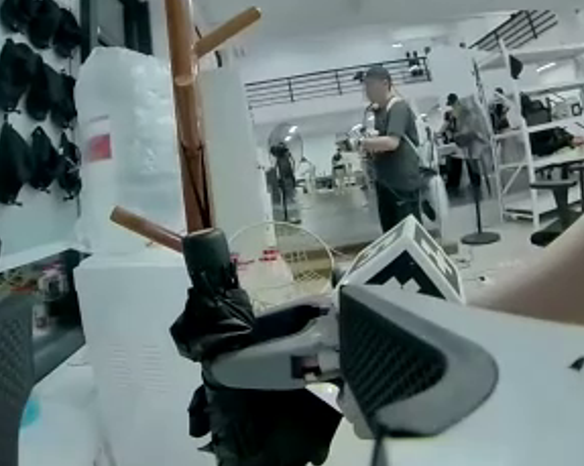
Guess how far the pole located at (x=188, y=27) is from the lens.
0.268m.

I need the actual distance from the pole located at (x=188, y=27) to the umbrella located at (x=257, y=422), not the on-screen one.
0.393m.

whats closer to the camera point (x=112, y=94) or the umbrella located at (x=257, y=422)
The umbrella located at (x=257, y=422).

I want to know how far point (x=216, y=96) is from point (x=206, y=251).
2.066m.

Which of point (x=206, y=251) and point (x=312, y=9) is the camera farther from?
Point (x=312, y=9).

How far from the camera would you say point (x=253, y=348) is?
0.244m.

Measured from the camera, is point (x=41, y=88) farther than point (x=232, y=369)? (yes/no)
Yes.

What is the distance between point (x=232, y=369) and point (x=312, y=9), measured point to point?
3.845m.

